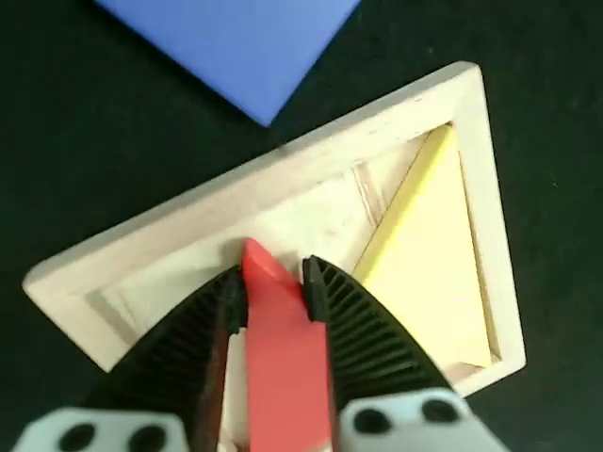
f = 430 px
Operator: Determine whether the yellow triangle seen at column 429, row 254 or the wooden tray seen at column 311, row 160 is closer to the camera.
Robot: wooden tray
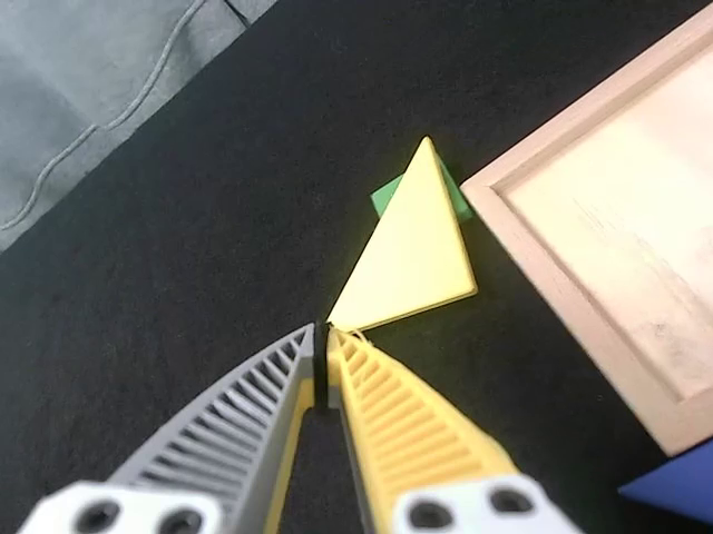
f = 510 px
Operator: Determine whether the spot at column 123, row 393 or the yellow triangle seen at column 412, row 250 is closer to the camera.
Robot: yellow triangle seen at column 412, row 250
